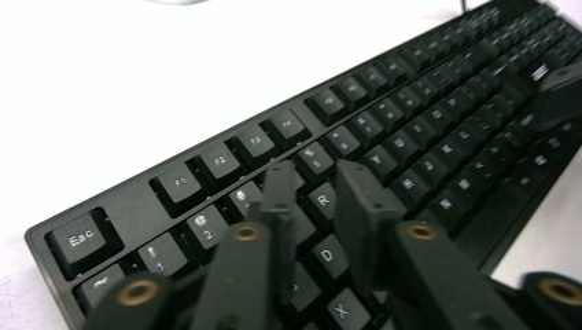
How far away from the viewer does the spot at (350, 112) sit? 0.164 meters
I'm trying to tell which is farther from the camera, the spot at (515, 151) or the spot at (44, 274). the spot at (515, 151)
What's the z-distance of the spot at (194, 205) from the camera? 0.121 meters
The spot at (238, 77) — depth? 0.183 meters
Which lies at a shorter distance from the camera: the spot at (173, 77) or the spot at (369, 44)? the spot at (173, 77)
